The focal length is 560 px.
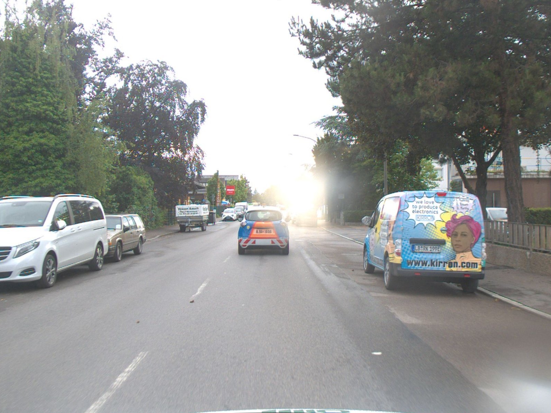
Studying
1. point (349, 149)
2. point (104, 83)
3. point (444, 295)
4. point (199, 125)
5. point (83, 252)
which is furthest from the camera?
point (349, 149)

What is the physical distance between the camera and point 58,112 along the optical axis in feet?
71.6

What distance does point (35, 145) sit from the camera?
2074cm

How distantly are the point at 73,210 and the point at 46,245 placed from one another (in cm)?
190

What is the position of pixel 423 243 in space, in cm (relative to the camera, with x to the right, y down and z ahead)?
(269, 65, 1010)

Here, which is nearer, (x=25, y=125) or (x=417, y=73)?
(x=417, y=73)

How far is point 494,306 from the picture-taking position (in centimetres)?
897

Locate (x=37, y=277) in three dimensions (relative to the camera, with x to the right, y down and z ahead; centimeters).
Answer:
(-474, 136, 1109)

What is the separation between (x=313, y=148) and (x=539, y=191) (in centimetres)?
2221

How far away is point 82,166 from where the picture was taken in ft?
71.8

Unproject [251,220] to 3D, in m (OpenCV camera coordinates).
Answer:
(-0.76, 0.42, 17.70)

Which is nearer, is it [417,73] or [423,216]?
[423,216]

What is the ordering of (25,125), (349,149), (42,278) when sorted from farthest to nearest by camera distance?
(349,149), (25,125), (42,278)

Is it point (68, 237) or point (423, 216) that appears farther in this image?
point (68, 237)

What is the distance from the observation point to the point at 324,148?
5093 cm

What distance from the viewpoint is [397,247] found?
33.9ft

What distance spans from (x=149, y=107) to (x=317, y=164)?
1565cm

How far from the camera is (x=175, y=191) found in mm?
44535

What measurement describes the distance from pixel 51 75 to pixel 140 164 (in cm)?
2136

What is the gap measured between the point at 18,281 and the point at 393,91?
9051mm

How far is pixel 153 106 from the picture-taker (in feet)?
148

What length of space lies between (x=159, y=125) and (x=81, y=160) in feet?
76.5

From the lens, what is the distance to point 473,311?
8.33 meters
